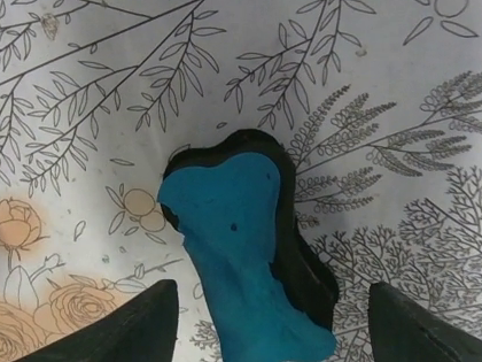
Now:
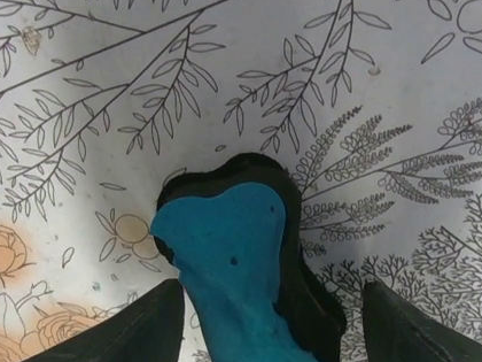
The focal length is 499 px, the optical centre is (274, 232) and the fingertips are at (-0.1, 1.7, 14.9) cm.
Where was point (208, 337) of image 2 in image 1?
[210, 300]
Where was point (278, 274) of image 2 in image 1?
[274, 237]
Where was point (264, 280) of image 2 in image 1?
[261, 244]
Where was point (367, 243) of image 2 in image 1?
[357, 214]
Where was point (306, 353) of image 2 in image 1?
[301, 313]
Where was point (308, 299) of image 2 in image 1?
[302, 267]
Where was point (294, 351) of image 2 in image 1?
[289, 312]
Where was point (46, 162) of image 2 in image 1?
[61, 140]
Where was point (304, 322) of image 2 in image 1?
[299, 285]
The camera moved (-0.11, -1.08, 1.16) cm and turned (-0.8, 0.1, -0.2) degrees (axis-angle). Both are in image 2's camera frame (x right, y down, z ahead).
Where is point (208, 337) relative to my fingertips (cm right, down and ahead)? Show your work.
Match in image 1: (210, 300)
Lens distortion: small
With the camera's turn undone = (210, 300) rotated by (0.8, -0.1, 0.2) degrees = (209, 293)
Parallax in y = 293 − 337 = -44 px
Pixels from centre = 293 − 232 = 61 px
Depth = (focal length × move down − pixels from centre × move ahead) / parallax = (499 × (-1.08) − 61 × 1.16) / (-44) = (-538.92 − 70.76) / (-44) = -609.68 / (-44) = 13.9 cm
Right of the camera = (x − centre x) × depth / focal length = (208 − 274) × 13.9 / 499 = -1.8 cm
Down from the camera = (y − centre y) × depth / focal length = (337 − 232) × 13.9 / 499 = 2.9 cm
From the fingertips = (right, down, depth) − fingertips = (-1.8, 2.9, 13.9) − (-0.1, 1.7, 14.9) = (-1.7, 1.2, -1.0) cm
Between the fingers? yes
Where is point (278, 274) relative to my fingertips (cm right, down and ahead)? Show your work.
Match in image 1: (274, 237)
Lens distortion: small
With the camera's turn undone = (274, 237) rotated by (0.8, -0.1, 0.2) degrees = (273, 230)
Parallax in y = 230 − 274 = -44 px
Pixels from centre = 230 − 232 = -2 px
Depth = (focal length × move down − pixels from centre × move ahead) / parallax = (499 × (-1.08) − (-2) × 1.16) / (-44) = (-538.92 − (-2.32)) / (-44) = -536.6 / (-44) = 12.2 cm
Right of the camera = (x − centre x) × depth / focal length = (278 − 274) × 12.2 / 499 = 0.1 cm
Down from the camera = (y − centre y) × depth / focal length = (274 − 232) × 12.2 / 499 = 1.0 cm
From the fingertips = (right, down, depth) − fingertips = (0.1, 1.0, 12.2) − (-0.1, 1.7, 14.9) = (0.2, -0.7, -2.7) cm
Between the fingers? no
